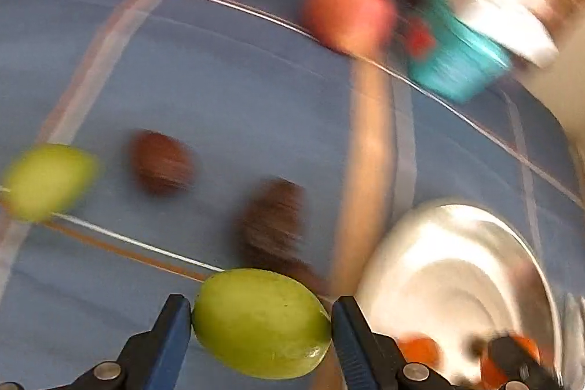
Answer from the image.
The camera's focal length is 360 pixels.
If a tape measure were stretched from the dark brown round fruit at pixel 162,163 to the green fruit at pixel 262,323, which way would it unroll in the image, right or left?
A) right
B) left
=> A
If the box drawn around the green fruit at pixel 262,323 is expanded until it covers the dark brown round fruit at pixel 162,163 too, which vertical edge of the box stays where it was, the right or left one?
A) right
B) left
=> A
